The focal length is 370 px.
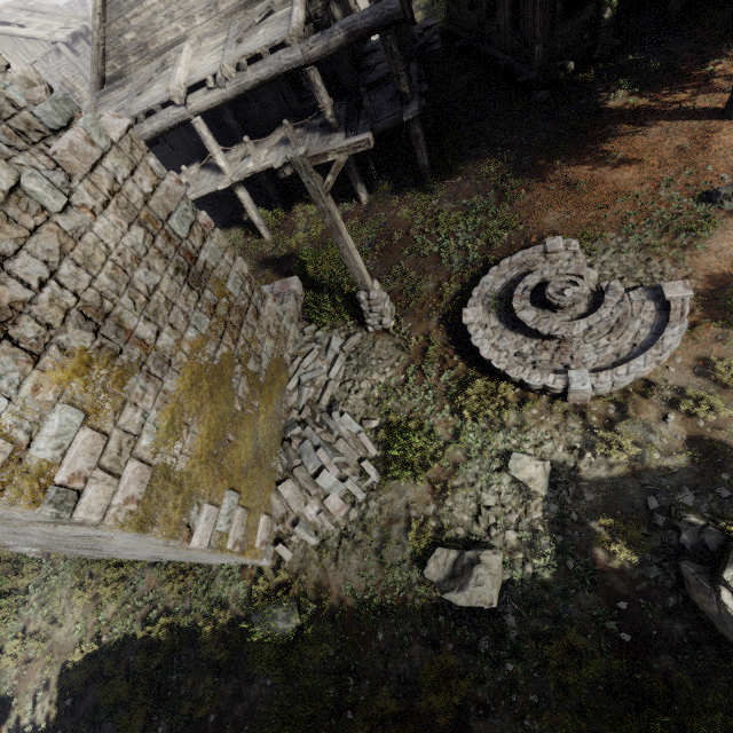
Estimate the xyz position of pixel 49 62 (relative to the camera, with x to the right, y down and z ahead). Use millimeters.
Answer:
(-24909, -23918, 28828)

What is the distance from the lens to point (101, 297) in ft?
17.6

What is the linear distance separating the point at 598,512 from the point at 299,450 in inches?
239

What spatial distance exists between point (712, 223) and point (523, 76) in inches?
353

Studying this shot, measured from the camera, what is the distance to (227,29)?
11828mm

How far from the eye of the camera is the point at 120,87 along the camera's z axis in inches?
521

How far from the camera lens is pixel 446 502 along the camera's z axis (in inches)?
281

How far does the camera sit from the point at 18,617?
10.1 m

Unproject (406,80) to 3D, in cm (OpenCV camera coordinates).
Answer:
(116, -839, 1077)

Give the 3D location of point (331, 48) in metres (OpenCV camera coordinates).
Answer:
(-0.98, -8.92, 10.28)

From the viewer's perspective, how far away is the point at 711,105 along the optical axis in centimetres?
965

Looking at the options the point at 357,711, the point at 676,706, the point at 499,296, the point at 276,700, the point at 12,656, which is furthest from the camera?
the point at 12,656

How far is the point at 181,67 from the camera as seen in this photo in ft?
38.1

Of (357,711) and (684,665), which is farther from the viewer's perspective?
(357,711)

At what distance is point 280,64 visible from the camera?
10.7 metres

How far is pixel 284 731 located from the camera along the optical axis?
5.77 metres

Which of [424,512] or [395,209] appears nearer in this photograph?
[424,512]

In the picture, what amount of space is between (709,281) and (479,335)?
181 inches

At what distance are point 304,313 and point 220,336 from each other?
4596 mm

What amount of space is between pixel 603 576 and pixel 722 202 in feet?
27.4

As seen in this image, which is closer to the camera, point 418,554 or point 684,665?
point 684,665

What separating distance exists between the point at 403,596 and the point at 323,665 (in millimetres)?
1812

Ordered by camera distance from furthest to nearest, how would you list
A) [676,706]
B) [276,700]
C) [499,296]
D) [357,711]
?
[499,296]
[276,700]
[357,711]
[676,706]
